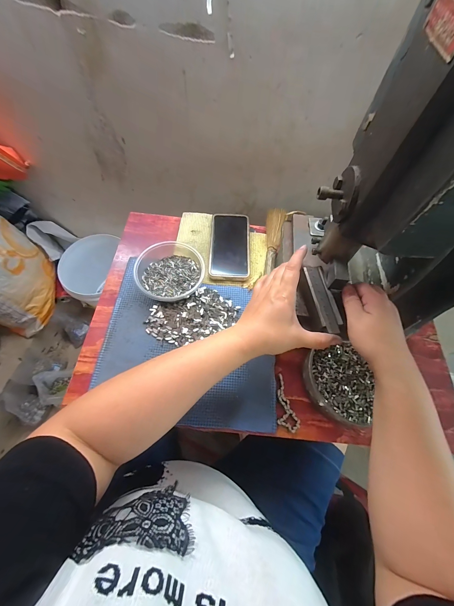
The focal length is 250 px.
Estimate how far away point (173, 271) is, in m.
0.407
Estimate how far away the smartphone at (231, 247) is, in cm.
48.4
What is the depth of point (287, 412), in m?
0.369
